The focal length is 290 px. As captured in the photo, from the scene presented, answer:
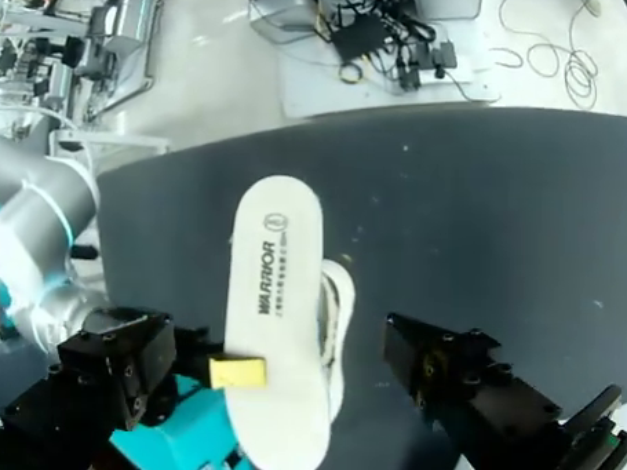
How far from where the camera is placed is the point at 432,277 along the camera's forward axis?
0.962 ft

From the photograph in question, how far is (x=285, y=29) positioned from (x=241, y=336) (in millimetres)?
1023

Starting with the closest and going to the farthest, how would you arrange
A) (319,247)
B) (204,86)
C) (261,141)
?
(319,247)
(261,141)
(204,86)

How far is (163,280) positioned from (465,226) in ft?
1.577

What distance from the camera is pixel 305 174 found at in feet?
1.098

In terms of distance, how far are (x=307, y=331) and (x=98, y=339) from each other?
14.2cm

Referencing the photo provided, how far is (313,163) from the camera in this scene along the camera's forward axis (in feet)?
1.078

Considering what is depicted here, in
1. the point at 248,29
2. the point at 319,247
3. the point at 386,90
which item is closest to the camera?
the point at 319,247

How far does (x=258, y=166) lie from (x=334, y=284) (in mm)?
176

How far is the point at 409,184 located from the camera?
290 mm

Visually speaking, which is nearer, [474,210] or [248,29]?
[474,210]

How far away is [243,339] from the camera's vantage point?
0.201 m

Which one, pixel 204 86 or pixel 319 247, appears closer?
pixel 319 247

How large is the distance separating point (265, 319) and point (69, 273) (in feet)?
0.906

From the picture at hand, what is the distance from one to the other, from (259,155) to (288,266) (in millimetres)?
209

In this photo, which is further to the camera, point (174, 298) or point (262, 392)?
point (174, 298)

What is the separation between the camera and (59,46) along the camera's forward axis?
161.3 cm

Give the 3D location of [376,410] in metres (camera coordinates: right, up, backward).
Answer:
(0.093, -0.237, -0.340)

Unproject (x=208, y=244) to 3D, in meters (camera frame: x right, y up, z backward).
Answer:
(-0.154, -0.015, -0.413)

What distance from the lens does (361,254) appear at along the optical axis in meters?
0.322

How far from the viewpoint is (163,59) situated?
135.0 cm

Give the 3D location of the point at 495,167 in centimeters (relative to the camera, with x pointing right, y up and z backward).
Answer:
(18.8, 6.5, -25.0)

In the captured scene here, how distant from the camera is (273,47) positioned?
1075mm
